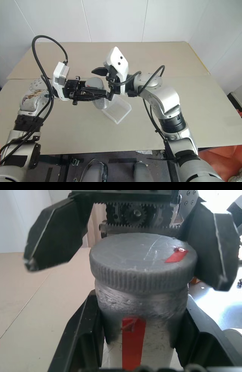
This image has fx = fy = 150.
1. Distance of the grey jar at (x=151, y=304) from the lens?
approximately 2.2 inches
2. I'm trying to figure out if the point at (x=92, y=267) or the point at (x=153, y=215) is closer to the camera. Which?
the point at (x=92, y=267)
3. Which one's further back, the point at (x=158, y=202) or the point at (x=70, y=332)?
the point at (x=158, y=202)
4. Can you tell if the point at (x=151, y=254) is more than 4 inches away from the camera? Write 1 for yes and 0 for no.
0
